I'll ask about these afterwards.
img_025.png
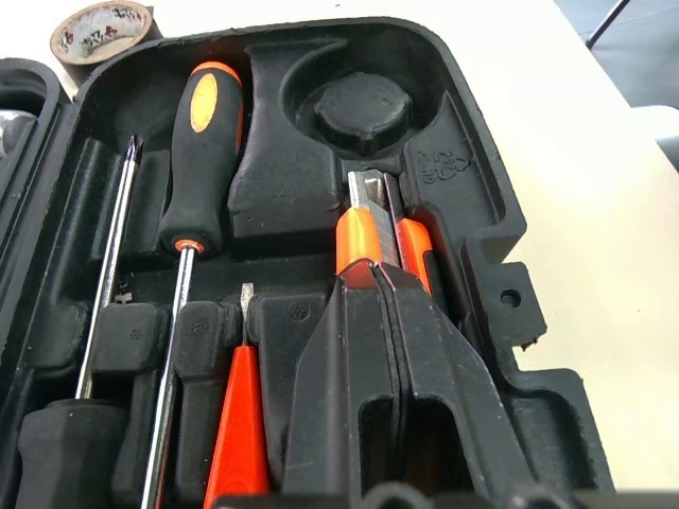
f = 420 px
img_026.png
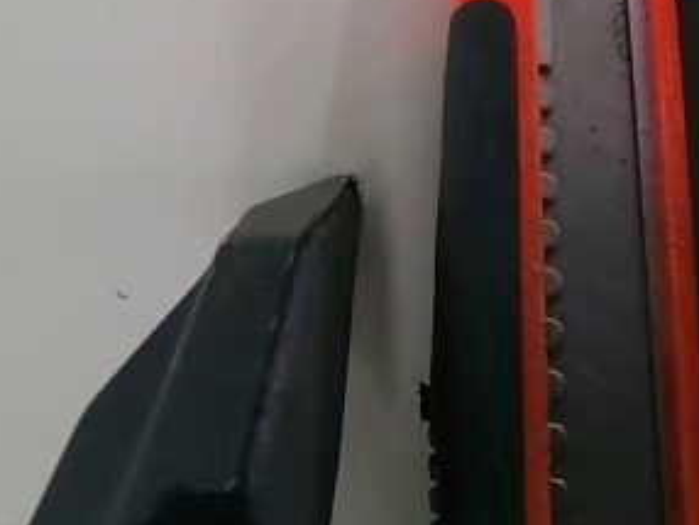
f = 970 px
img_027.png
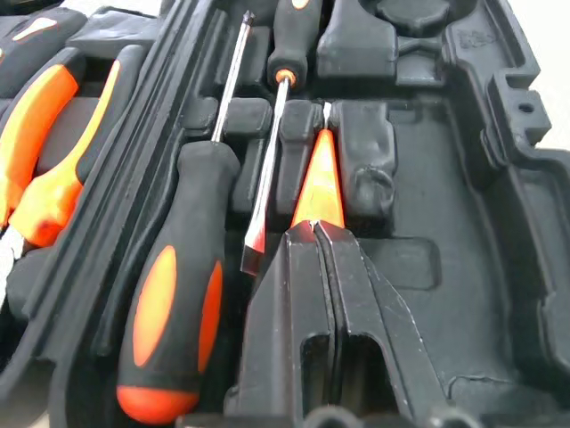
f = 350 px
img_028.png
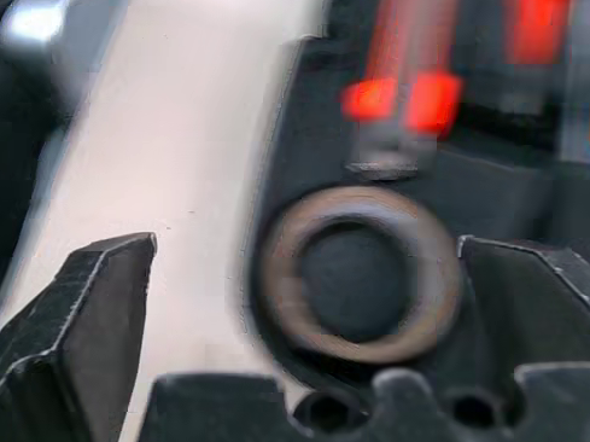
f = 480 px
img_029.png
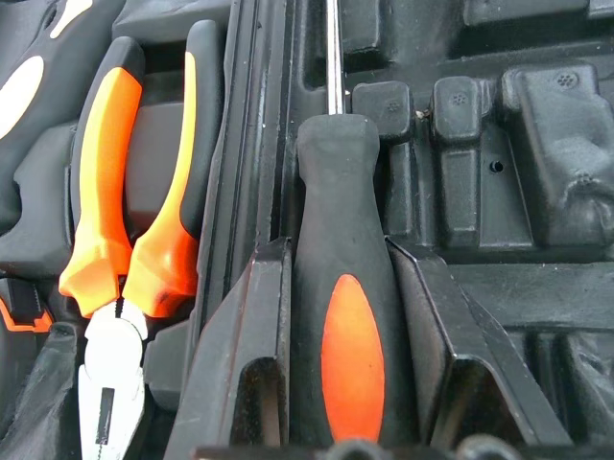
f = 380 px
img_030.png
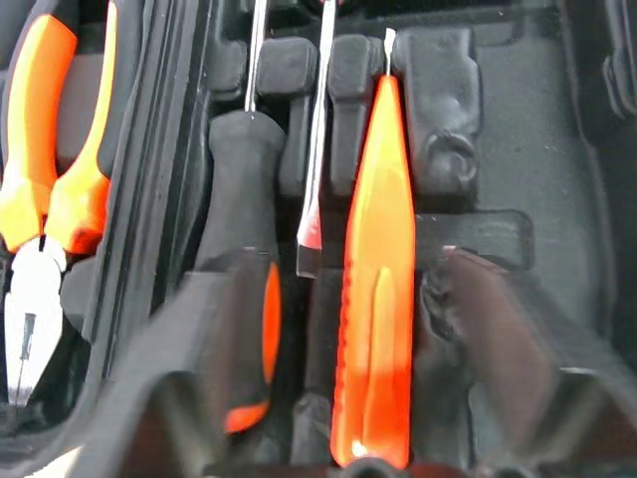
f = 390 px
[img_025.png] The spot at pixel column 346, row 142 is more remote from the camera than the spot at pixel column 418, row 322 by 8.4 cm.
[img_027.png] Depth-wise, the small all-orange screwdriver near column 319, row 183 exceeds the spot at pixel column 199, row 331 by 2.2 cm.
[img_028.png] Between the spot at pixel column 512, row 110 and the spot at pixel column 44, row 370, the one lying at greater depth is the spot at pixel column 512, row 110.
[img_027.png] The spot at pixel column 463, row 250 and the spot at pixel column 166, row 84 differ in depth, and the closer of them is the spot at pixel column 463, row 250.
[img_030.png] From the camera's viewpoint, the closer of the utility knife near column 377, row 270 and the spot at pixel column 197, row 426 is the spot at pixel column 197, row 426.
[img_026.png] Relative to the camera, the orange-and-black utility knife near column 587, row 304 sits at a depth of 8.9 cm.
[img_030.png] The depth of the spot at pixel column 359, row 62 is 11.8 cm.
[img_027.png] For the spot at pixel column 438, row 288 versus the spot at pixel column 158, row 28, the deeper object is the spot at pixel column 158, row 28.
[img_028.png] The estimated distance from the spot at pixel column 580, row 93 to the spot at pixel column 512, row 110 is 2.3 cm.
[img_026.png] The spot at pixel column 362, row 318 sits 9.9 cm from the camera.
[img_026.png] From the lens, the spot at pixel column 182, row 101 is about 11.0 cm away.
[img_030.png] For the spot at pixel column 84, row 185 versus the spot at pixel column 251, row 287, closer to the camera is the spot at pixel column 251, row 287.
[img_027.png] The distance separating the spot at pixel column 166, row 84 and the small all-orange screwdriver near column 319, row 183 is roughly 8.0 cm.
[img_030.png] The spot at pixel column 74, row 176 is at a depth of 12.7 cm.
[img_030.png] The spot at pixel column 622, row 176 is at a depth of 10.2 cm.
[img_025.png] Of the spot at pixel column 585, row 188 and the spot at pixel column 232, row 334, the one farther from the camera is the spot at pixel column 585, row 188.
